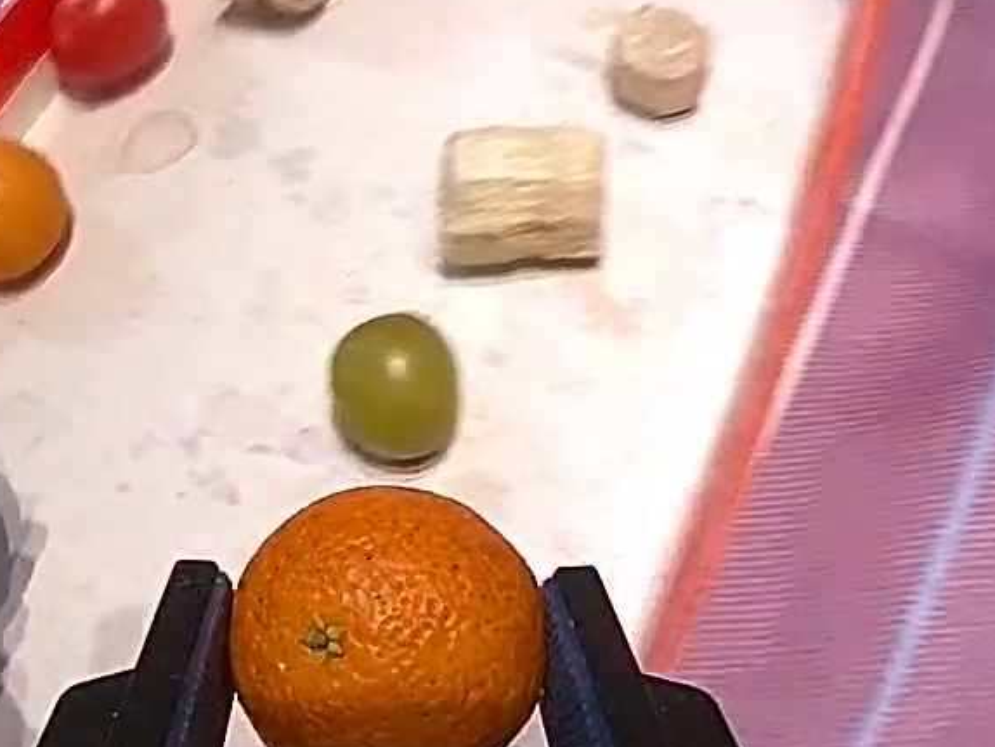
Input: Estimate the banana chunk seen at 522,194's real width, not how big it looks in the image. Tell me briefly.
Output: Best guess: 3.3 centimetres.
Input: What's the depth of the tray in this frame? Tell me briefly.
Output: Roughly 22.6 centimetres.
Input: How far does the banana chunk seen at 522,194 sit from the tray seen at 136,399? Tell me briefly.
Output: About 9.3 centimetres.
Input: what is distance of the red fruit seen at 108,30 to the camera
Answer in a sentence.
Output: The red fruit seen at 108,30 sits about 26.3 centimetres away.
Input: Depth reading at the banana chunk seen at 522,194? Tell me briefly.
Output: Maybe 21.2 centimetres.
